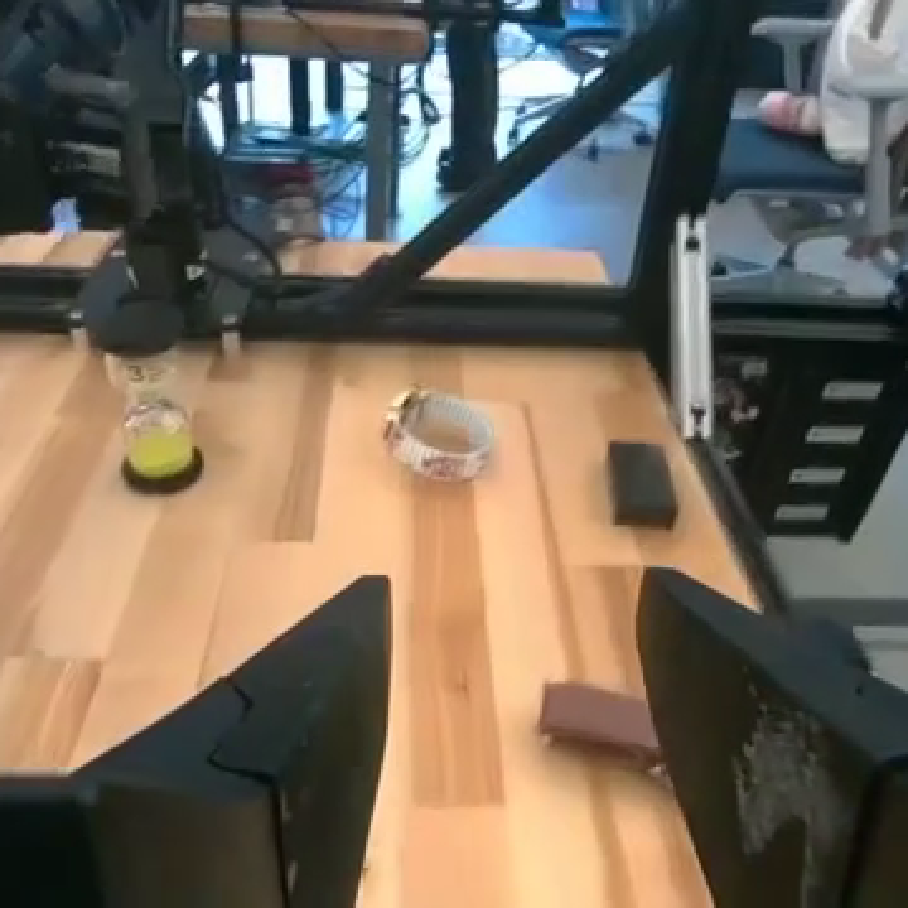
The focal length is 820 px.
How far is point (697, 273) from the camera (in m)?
0.56
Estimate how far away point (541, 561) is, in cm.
44.0
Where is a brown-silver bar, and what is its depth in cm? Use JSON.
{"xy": [599, 720], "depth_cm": 33.6}
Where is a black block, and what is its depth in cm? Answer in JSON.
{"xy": [641, 480], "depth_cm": 47.6}
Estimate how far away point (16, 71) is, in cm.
31.5
